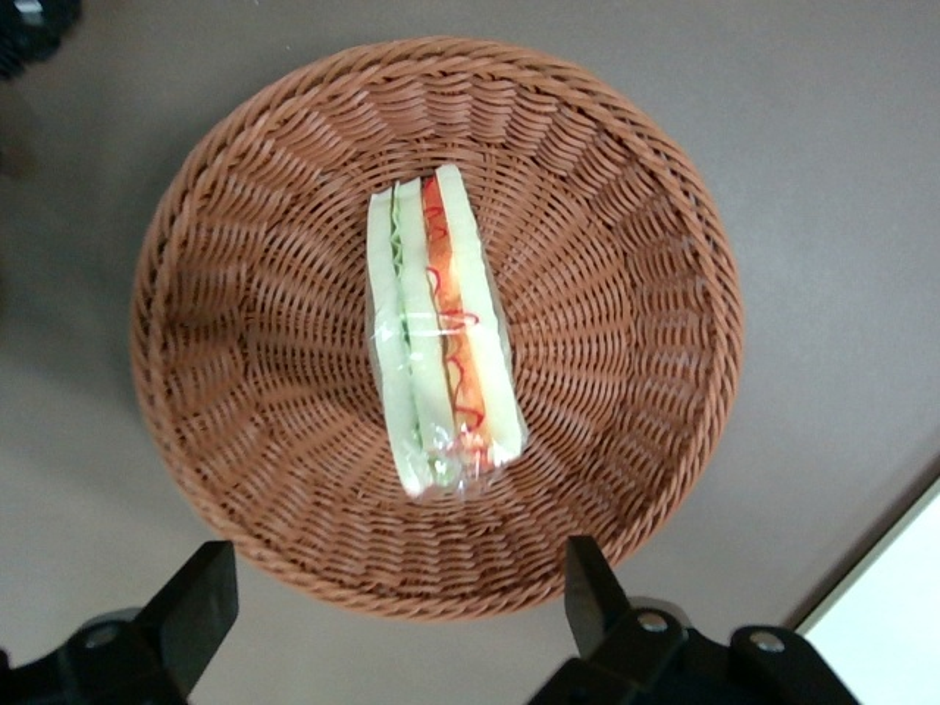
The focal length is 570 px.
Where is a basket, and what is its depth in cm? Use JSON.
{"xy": [617, 294], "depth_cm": 30.9}
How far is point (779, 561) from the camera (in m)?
0.39
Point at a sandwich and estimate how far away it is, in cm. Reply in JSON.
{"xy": [441, 345], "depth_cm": 22.8}
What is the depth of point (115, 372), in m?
0.32
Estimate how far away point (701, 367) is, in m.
0.29
